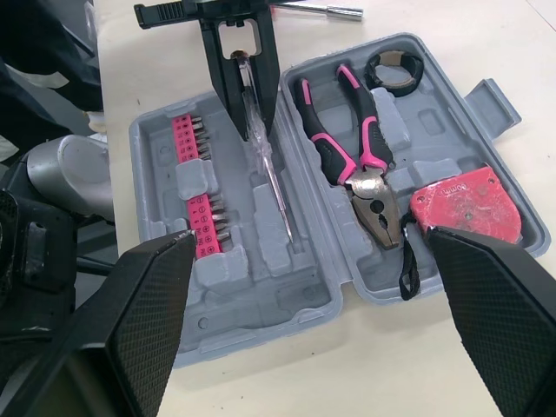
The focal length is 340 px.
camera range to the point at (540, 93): 26.6 cm
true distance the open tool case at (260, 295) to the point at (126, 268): 15.9 cm
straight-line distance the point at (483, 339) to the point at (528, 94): 27.3 cm
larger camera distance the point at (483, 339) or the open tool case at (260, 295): the open tool case at (260, 295)
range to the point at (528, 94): 26.7 cm
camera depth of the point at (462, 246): 8.1 cm
